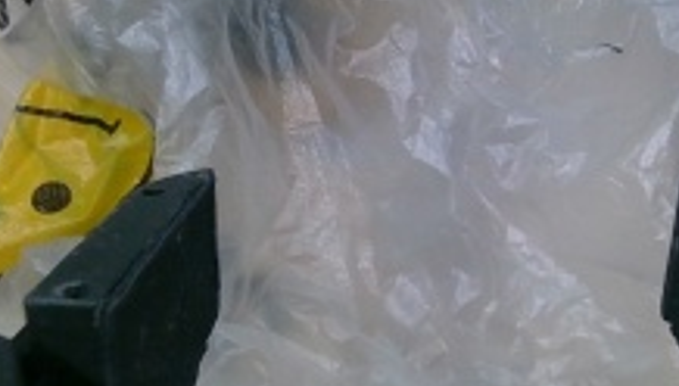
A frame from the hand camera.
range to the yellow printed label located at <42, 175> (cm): 22
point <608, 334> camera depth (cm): 21
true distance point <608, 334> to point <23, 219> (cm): 19
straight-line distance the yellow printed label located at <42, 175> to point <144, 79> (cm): 5
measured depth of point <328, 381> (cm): 21
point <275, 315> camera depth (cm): 22
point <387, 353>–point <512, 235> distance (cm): 6
